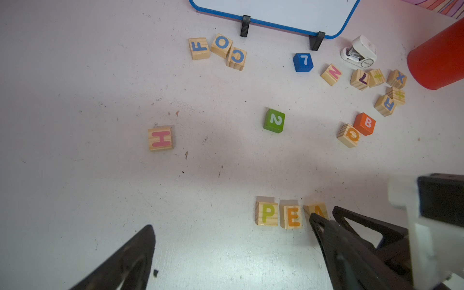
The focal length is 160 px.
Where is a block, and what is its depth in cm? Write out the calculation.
Location: (199, 43)
Endpoints: (197, 38), (202, 58)
Apparent size = sqrt((202 - 197)^2 + (58 - 38)^2) = 21 px
Physical size ≈ 3.3 cm
Depth = focal length * physical size / apparent size = 160 * 3.3 / 21 = 25.1 cm
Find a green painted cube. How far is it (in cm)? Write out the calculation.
Location: (274, 120)
Endpoints: (265, 119), (283, 122)
Apparent size = sqrt((283 - 265)^2 + (122 - 119)^2) = 18 px
Physical size ≈ 3.2 cm
Depth = focal length * physical size / apparent size = 160 * 3.2 / 18 = 28.4 cm
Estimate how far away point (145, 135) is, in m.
0.239
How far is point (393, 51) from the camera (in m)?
0.388
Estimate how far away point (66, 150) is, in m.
0.216
